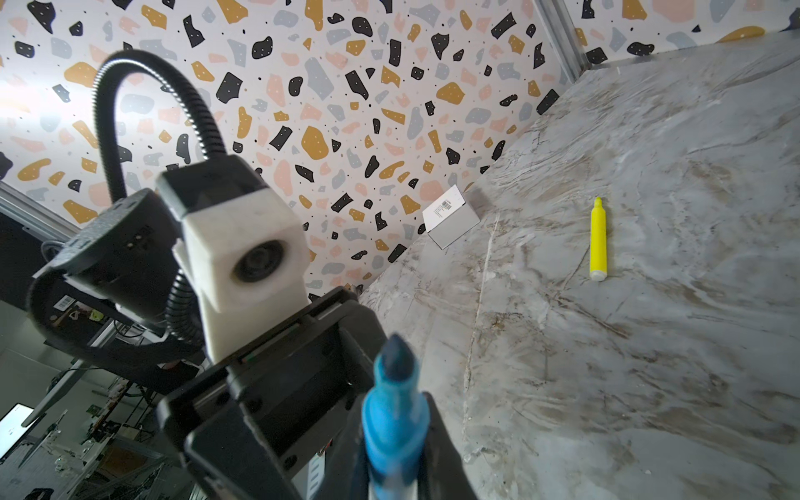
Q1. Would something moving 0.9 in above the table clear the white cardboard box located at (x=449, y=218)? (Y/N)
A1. N

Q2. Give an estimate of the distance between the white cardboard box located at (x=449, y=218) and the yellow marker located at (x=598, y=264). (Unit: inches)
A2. 10.2

